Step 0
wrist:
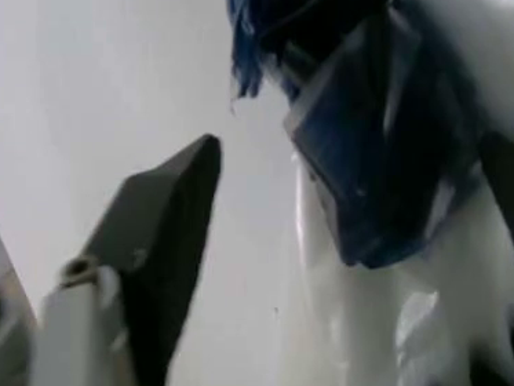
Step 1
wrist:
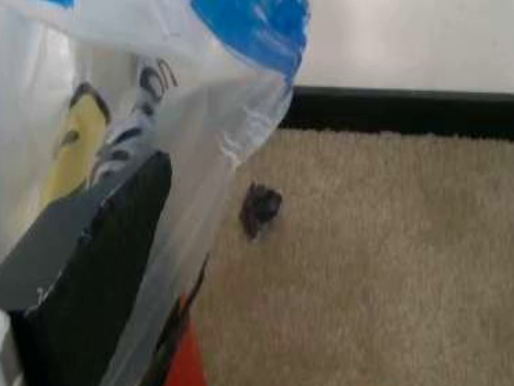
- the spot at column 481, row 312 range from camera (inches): 16.3
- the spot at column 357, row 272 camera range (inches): 18.2
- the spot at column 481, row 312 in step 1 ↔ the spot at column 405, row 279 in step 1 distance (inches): 3.0
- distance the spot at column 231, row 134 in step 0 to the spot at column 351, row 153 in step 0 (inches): 4.5
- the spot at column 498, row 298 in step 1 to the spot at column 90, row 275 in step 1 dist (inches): 16.9
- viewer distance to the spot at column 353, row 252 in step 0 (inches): 5.0
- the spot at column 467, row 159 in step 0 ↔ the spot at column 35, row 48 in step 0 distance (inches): 15.9
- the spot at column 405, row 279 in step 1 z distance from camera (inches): 17.6
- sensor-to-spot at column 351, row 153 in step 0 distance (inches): 4.6
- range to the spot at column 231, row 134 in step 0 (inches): 8.8
